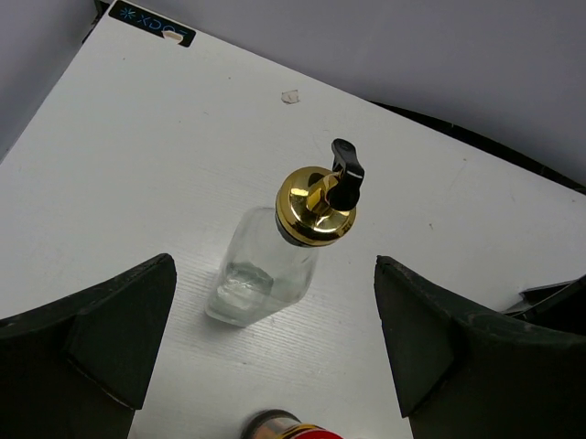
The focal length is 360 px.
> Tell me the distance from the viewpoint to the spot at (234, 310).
Relative to the camera, the spot at (234, 310) sits at a depth of 30.2 cm.
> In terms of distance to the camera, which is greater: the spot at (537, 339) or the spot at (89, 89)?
Seen from the camera, of the spot at (537, 339) and the spot at (89, 89) the further one is the spot at (89, 89).
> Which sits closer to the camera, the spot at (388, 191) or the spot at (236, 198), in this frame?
Between the spot at (236, 198) and the spot at (388, 191), the nearer to the camera turns out to be the spot at (236, 198).
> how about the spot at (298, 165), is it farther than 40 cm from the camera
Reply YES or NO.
YES
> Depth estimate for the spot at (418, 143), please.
The camera sees the spot at (418, 143) at a depth of 54.5 cm.
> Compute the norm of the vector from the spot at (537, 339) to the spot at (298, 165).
Taking depth into account, the spot at (537, 339) and the spot at (298, 165) are 42.3 cm apart.
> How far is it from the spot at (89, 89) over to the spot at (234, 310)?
As the crow flies, the spot at (89, 89) to the spot at (234, 310) is 33.0 cm.
